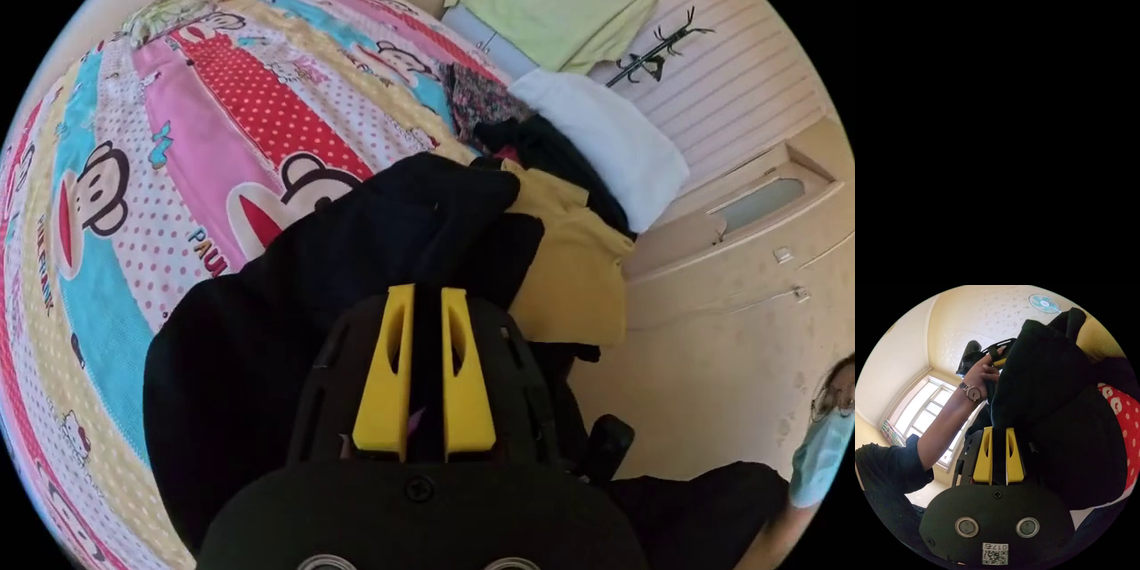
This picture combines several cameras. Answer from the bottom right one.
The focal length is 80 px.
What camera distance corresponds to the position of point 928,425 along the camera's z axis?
5.314 feet

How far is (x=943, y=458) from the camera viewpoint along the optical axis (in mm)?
1502
